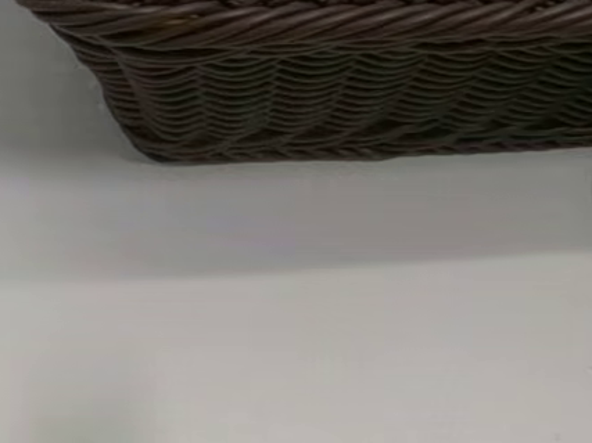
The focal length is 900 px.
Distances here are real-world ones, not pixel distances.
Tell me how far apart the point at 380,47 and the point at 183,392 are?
0.384ft

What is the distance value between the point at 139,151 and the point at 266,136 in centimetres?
4.9

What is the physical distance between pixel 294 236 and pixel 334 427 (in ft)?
0.230

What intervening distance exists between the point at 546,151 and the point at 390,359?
11.3cm

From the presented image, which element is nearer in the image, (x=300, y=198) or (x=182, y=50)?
(x=182, y=50)

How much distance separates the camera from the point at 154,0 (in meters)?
0.227

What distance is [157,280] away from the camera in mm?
293

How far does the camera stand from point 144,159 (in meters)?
0.322

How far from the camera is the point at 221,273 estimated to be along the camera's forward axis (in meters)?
0.298

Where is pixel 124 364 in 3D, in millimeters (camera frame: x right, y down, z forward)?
(-54, 45, 274)

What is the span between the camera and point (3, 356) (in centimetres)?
27.0

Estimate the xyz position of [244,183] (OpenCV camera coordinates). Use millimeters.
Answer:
(-20, -14, 322)

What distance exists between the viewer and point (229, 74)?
0.852ft

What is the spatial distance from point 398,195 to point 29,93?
0.144 m

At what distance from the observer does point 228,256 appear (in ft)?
0.991

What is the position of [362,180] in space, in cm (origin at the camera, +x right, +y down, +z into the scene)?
(2.3, -1.5, 32.9)

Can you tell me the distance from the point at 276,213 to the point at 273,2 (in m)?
0.098

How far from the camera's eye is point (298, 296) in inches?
11.69

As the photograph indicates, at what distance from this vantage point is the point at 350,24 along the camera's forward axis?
232 millimetres
